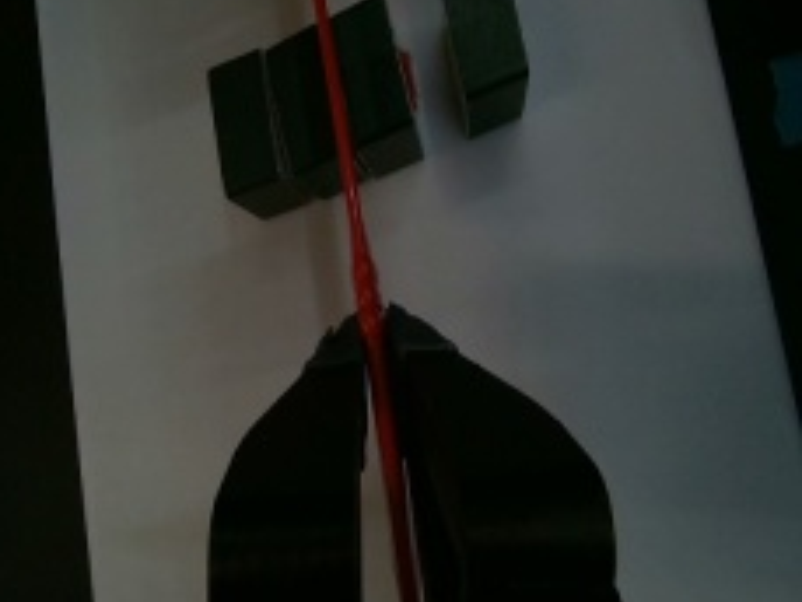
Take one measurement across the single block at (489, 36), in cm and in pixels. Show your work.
Physical size ≈ 2.3 cm
Opposite edges: (447, 46), (519, 30)
Size in pixels = √((519 - 447)² + (46 - 30)²) = 74 px
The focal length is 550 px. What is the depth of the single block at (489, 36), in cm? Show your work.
Depth = focal length · physical size / size in pixels = 550 · 2.3 / 74 = 17.1 cm
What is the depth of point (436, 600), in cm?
10.3
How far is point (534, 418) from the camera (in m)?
0.087
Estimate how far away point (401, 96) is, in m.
0.184
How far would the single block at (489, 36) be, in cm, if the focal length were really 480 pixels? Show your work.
Depth = focal length · physical size / size in pixels = 480 · 2.3 / 74 = 14.9 cm
